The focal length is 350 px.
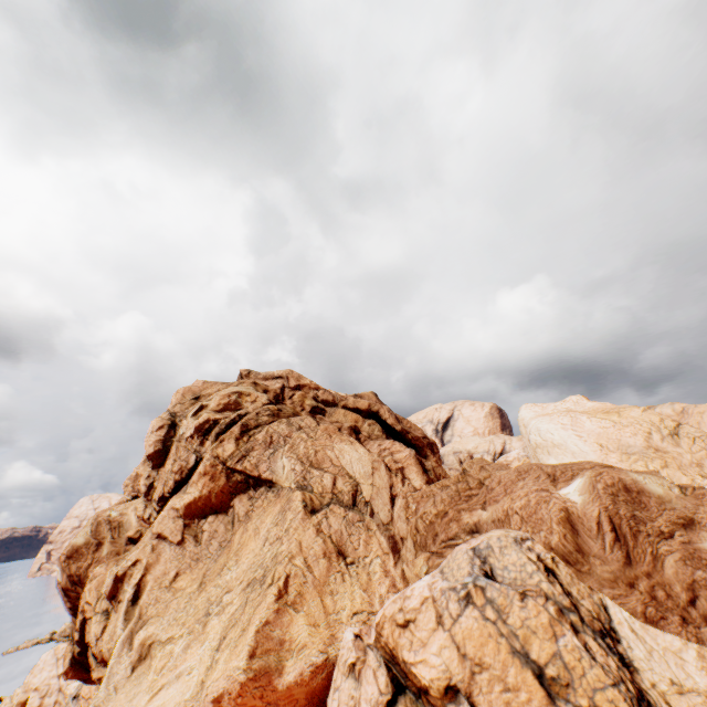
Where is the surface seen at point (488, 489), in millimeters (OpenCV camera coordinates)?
(9642, 9721, 25188)

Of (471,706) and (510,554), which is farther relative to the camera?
(510,554)

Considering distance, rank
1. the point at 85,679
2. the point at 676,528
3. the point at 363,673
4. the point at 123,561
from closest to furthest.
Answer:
1. the point at 363,673
2. the point at 676,528
3. the point at 123,561
4. the point at 85,679

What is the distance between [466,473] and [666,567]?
14113 mm

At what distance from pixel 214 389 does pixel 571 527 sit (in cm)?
2994

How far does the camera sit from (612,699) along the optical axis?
541 inches

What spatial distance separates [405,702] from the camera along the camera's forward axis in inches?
624

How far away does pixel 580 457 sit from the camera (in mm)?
29609

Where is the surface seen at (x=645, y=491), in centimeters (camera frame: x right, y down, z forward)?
(1635, 770, 1978)

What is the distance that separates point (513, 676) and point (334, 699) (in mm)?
8629

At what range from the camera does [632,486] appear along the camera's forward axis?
19.9m

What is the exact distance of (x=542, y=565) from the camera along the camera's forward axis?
1792 centimetres

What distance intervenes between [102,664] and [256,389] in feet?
69.5

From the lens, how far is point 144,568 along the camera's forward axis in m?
22.1

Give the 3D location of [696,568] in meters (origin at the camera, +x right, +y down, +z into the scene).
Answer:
(16.65, 10.43, 17.16)

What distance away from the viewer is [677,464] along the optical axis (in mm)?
25766

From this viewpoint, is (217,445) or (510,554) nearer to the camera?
(510,554)

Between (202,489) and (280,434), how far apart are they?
22.2ft

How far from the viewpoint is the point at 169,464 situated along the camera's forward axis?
27672mm

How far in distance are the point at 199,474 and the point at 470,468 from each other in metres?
21.8

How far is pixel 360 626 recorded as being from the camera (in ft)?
64.4

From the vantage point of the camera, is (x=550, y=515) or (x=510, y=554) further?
(x=550, y=515)

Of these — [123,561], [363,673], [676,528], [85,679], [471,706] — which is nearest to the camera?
[471,706]
